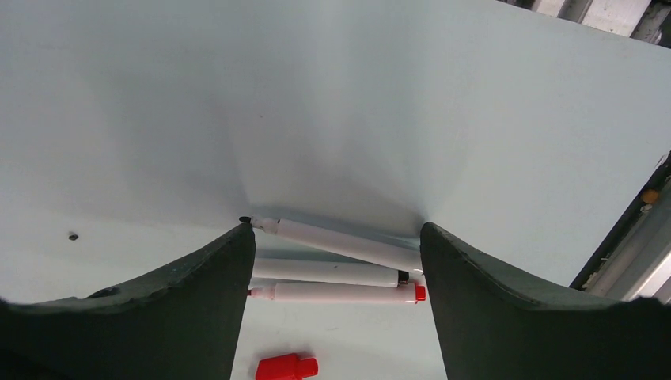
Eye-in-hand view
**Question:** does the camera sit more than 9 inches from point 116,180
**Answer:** No

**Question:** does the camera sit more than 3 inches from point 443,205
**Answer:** Yes

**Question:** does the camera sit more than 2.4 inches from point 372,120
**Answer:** Yes

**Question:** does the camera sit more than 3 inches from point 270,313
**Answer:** Yes

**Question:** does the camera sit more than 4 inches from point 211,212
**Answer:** Yes

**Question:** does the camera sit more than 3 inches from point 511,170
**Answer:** Yes

